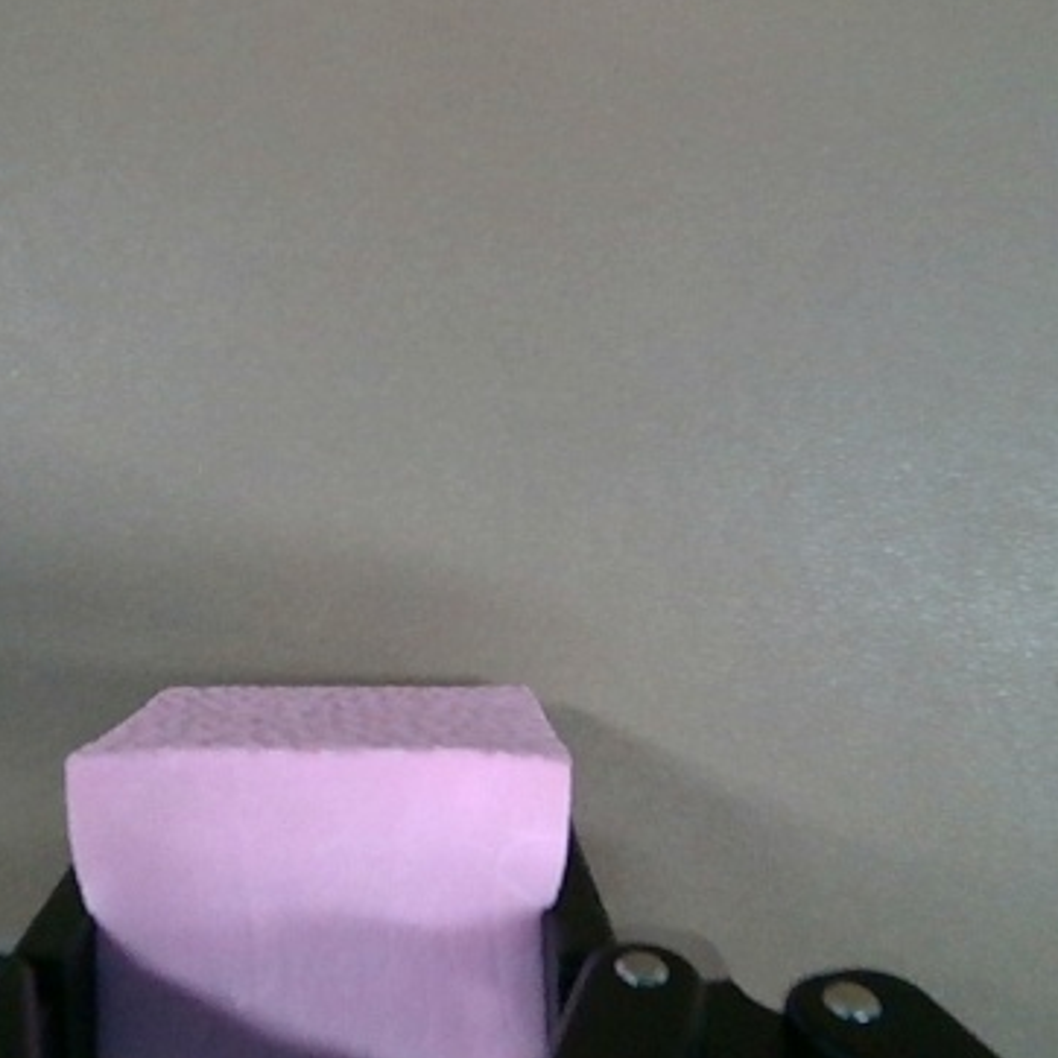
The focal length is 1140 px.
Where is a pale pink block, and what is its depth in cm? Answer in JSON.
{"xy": [322, 872], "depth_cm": 12.3}
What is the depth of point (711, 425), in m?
0.200
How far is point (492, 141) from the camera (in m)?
0.210
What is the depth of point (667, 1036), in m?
0.103
